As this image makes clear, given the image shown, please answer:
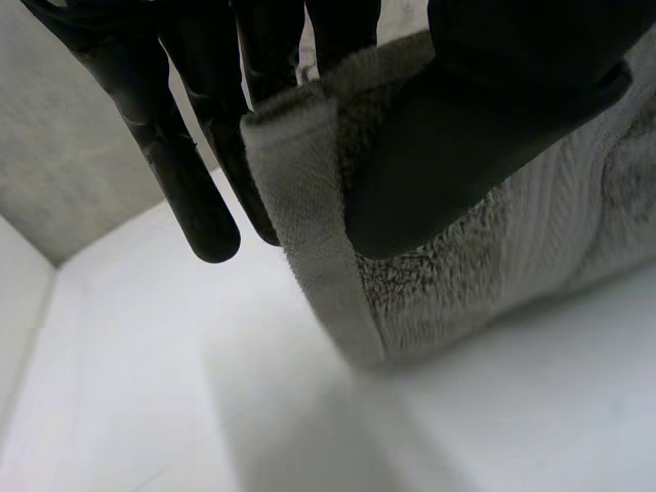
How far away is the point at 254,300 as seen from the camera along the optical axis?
0.350 meters

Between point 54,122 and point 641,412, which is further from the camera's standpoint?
point 54,122

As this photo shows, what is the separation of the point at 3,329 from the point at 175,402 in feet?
0.931

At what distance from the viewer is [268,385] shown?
26.4 cm

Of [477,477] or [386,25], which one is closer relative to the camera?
[477,477]

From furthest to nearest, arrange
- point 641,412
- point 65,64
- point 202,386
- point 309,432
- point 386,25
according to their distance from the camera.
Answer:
point 386,25 > point 65,64 > point 202,386 > point 309,432 > point 641,412

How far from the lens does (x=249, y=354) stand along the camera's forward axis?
297 millimetres

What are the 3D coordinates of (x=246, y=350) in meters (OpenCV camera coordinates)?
(-0.062, 0.075, 0.301)

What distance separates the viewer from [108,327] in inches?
16.61

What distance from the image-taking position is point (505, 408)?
0.194m

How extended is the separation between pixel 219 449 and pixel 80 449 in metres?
0.129

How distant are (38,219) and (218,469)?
23.26 inches

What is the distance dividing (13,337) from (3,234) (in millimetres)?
212

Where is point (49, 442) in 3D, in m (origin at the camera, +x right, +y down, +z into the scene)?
(-0.219, 0.151, 0.312)

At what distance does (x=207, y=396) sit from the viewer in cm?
28.0

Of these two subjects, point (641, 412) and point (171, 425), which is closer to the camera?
point (641, 412)

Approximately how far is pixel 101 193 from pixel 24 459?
1.488 ft

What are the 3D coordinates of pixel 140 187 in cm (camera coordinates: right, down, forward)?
(-31.8, -10.6, 67.7)

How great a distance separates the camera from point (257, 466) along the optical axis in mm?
220

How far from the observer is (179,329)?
36.5 cm

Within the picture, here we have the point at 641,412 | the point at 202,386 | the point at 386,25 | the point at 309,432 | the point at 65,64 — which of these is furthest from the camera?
the point at 386,25

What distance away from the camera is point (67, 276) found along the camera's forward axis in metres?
0.602
